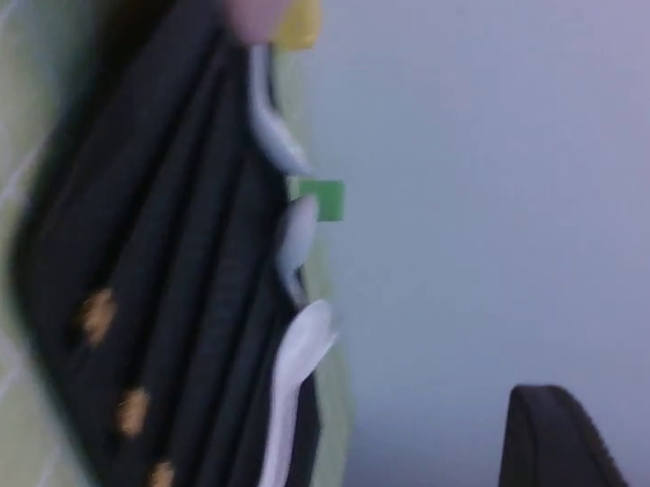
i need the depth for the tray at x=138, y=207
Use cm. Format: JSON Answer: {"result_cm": 39}
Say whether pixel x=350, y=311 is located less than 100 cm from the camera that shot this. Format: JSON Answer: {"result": true}
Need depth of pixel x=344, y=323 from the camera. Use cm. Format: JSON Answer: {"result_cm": 85}
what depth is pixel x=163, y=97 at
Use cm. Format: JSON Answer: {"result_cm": 40}
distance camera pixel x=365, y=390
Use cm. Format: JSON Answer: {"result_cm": 90}
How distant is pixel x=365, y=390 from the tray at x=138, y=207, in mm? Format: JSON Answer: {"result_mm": 554}
